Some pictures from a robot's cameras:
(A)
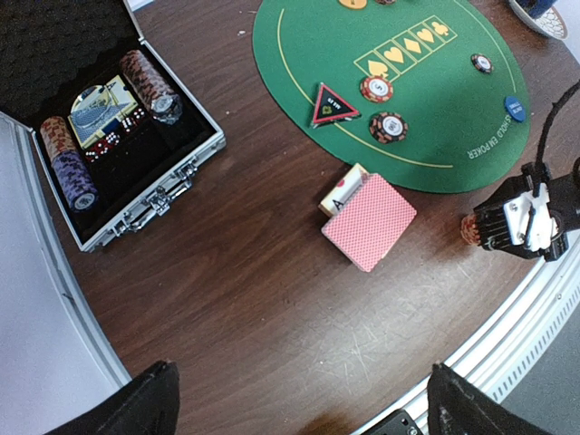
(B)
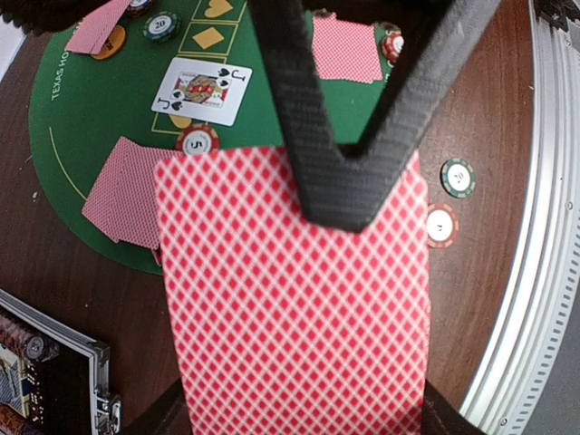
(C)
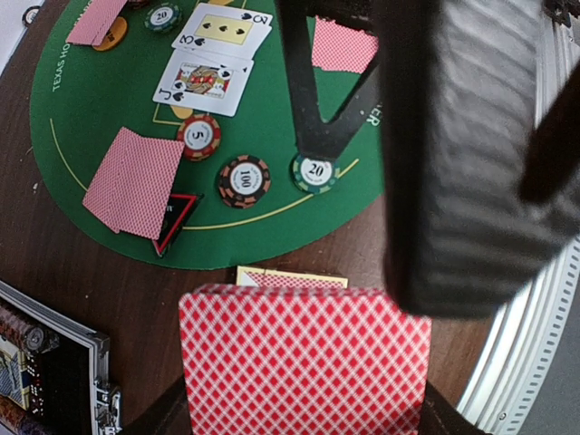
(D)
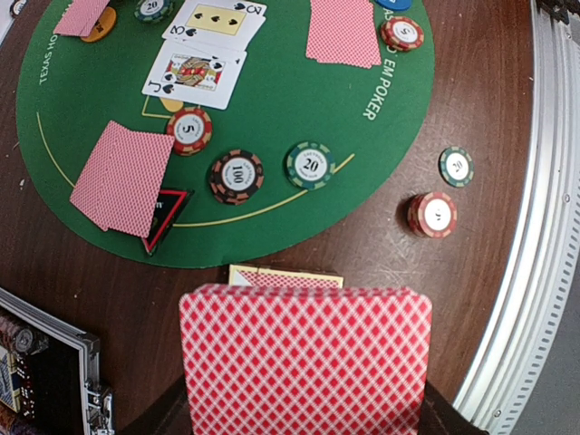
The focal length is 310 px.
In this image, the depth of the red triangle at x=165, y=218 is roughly 9.3 inches.
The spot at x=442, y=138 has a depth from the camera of 10.5 inches.
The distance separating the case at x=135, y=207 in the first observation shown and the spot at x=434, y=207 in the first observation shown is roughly 13.9 inches.
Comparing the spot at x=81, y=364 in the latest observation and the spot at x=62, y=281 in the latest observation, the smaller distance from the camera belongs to the spot at x=81, y=364 in the latest observation.
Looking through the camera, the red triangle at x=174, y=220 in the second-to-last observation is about 9.8 inches away.
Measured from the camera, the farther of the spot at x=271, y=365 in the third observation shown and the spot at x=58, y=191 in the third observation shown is the spot at x=58, y=191 in the third observation shown.
